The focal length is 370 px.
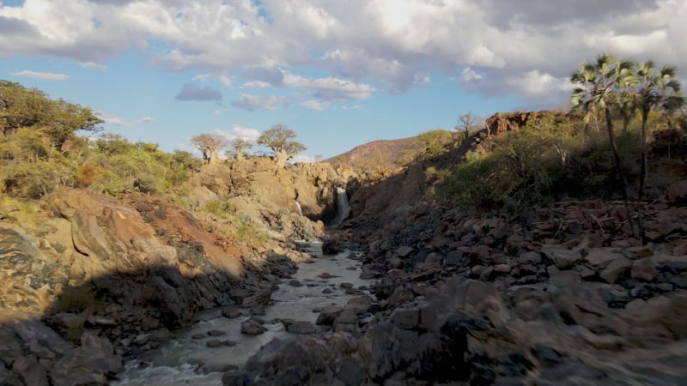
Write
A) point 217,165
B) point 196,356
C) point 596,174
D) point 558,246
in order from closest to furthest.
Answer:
1. point 196,356
2. point 558,246
3. point 596,174
4. point 217,165

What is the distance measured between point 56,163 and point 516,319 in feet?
64.7

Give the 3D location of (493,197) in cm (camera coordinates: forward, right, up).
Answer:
(1928, 778, -25)

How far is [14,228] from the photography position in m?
11.2

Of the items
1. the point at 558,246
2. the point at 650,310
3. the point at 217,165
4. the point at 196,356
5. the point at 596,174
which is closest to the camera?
the point at 650,310

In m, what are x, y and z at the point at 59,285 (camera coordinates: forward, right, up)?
(10.66, -8.15, -2.65)

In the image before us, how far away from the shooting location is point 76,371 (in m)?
7.63

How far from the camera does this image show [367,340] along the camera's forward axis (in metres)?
4.99

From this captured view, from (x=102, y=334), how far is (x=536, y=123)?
2786 cm

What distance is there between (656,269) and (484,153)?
20.8m

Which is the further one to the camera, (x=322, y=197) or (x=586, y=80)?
(x=322, y=197)

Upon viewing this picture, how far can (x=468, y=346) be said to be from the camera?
13.4ft

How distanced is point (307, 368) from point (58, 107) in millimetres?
30707

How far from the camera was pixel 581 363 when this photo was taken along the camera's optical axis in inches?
138

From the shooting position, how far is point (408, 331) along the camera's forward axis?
469cm

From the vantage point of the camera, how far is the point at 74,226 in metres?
12.2

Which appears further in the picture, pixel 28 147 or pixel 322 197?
pixel 322 197

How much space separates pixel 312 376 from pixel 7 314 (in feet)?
26.2

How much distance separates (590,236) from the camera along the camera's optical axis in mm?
12672

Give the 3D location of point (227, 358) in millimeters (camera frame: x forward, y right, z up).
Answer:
(9469, -2968, -4238)

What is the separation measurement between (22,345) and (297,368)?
672 centimetres

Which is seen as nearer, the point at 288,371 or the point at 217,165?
the point at 288,371

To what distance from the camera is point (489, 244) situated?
613 inches
